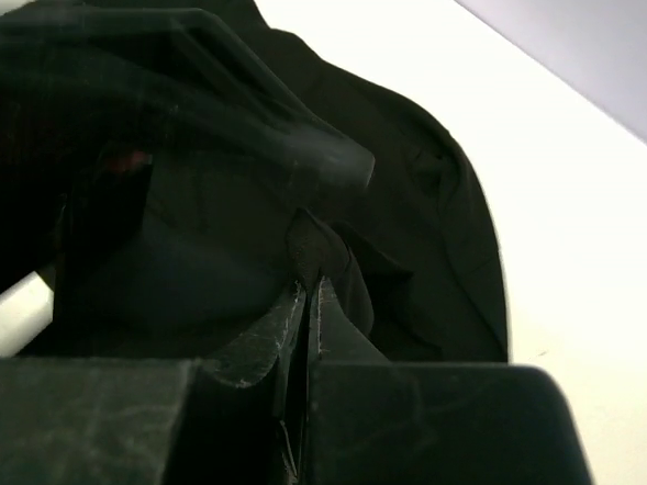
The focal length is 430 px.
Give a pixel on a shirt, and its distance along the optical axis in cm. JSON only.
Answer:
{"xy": [406, 213], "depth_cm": 46.2}

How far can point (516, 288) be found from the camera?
0.46 metres

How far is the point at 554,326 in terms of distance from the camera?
44.5cm

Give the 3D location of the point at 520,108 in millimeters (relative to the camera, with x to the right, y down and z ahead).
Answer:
(243, -166, 522)

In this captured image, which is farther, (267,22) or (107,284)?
(267,22)

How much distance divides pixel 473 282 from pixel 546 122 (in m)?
0.23

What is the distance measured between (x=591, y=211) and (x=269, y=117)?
1.574 feet

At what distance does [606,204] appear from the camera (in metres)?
0.49

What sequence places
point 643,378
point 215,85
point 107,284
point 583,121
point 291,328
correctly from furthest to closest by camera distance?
point 583,121 → point 643,378 → point 107,284 → point 215,85 → point 291,328

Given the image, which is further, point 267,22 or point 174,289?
point 267,22

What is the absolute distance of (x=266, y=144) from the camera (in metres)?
0.13

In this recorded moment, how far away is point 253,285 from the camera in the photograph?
0.609 ft

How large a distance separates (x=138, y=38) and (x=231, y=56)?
0.03 meters

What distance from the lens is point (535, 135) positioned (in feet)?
1.68

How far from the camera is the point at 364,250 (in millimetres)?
430

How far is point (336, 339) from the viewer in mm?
90

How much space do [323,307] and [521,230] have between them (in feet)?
1.40

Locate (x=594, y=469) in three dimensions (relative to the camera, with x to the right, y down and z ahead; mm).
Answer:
(258, 215, 408)
